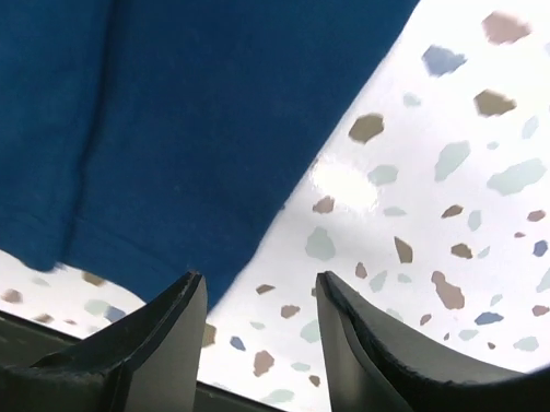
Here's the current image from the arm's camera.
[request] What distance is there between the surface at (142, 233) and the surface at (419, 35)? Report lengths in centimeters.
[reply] The 3D distance between the surface at (142, 233) and the surface at (419, 35) comes to 15.4 centimeters.
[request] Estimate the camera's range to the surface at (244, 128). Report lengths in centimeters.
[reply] In this image, the depth of the surface at (244, 128) is roughly 19.3 centimeters.
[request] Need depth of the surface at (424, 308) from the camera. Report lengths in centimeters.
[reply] The range from the camera to the surface at (424, 308) is 24.2 centimeters.
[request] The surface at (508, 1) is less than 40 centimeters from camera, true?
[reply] yes
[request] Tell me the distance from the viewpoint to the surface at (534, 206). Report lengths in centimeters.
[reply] As far as I can tell, the surface at (534, 206) is 21.9 centimeters from the camera.
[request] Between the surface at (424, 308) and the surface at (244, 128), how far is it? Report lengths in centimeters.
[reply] As the crow flies, the surface at (244, 128) to the surface at (424, 308) is 14.4 centimeters.
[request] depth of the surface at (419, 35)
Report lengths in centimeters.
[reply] From where the picture was taken, the surface at (419, 35) is about 18.5 centimeters away.
